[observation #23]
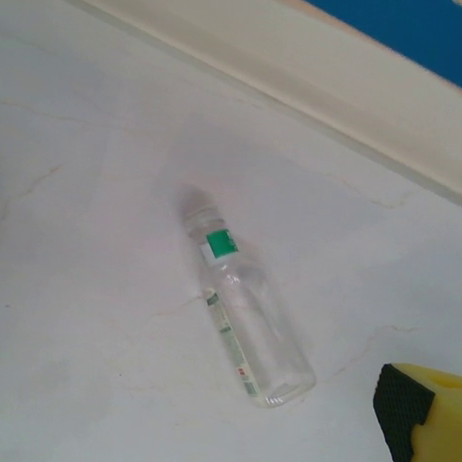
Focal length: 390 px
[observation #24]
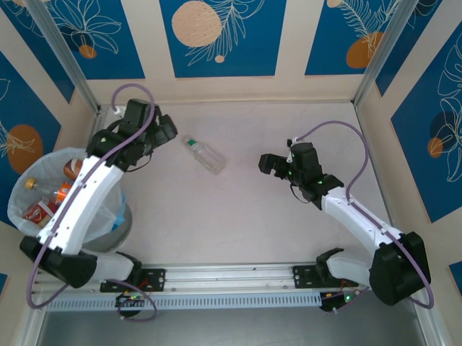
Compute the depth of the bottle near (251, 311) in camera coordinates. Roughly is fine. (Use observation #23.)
38 cm.
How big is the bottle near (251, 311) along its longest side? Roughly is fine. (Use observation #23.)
25 cm.
